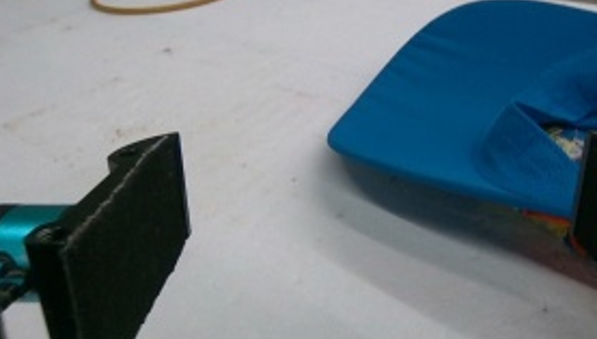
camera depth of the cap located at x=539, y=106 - 8.8 in
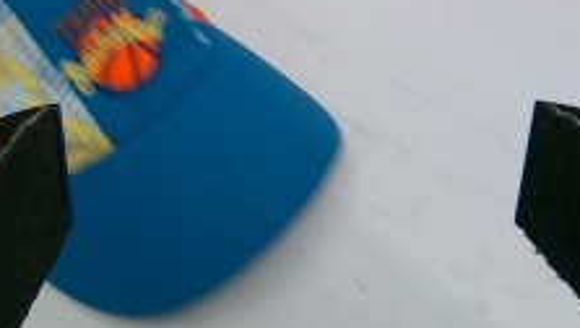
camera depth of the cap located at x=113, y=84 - 8.6 in
